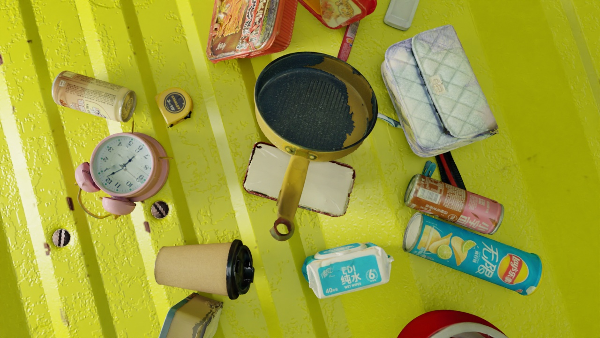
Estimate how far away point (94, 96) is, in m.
0.67
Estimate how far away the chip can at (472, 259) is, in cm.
70.2
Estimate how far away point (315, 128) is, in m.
0.59
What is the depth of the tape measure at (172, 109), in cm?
72.2
